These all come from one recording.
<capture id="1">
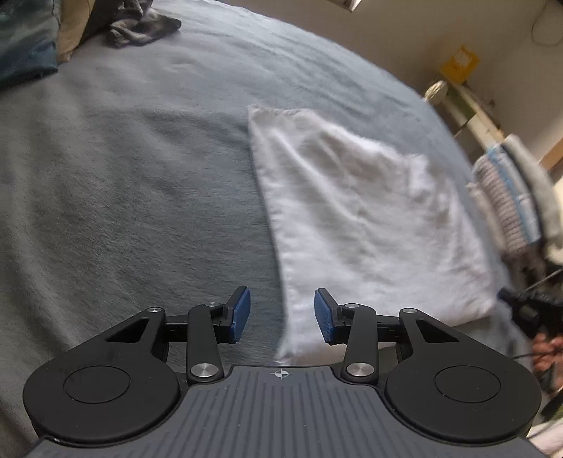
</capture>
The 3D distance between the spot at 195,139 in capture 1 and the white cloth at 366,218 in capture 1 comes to 193mm.
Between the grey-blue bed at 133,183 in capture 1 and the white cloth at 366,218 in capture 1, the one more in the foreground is the grey-blue bed.
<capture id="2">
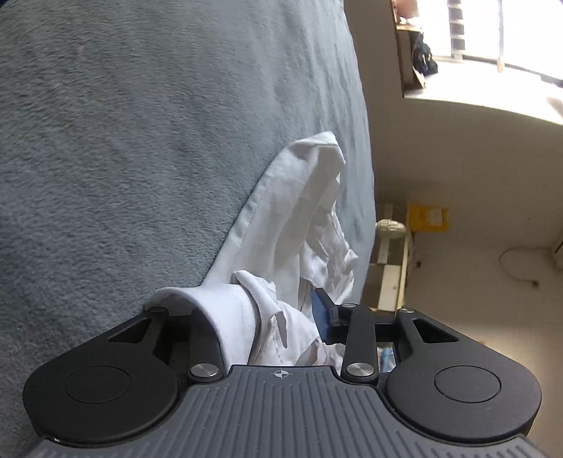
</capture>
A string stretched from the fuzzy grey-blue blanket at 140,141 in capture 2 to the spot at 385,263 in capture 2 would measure 1488mm.
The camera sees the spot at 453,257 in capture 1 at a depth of 333mm.
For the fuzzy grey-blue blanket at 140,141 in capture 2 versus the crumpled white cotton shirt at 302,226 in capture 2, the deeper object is the crumpled white cotton shirt.
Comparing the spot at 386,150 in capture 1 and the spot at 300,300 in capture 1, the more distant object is the spot at 386,150 in capture 1.
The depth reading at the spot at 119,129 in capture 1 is 202mm.
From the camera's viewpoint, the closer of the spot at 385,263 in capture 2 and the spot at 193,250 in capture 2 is the spot at 193,250 in capture 2.
